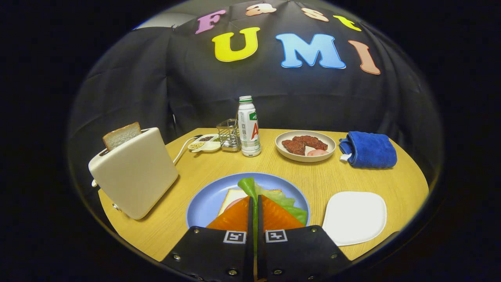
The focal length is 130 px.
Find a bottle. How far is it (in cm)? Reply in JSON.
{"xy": [247, 116], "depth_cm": 36.2}
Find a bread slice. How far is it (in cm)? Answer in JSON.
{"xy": [235, 194], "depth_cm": 20.7}
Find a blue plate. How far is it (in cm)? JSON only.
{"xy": [206, 203], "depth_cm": 23.1}
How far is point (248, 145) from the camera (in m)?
0.410
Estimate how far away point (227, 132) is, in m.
0.466
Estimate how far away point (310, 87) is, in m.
0.568
